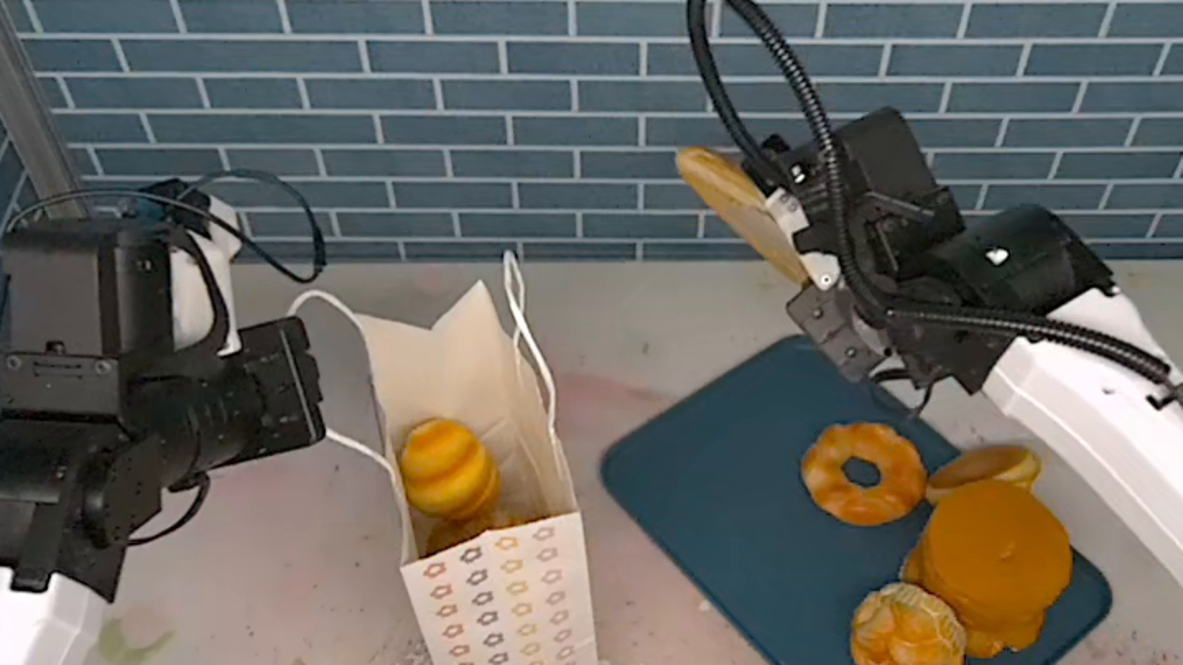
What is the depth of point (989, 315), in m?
0.538
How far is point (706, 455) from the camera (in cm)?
109.0
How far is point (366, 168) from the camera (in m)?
1.195
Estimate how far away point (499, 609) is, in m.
0.776
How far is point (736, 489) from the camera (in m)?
1.057
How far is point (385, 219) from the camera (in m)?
1.246
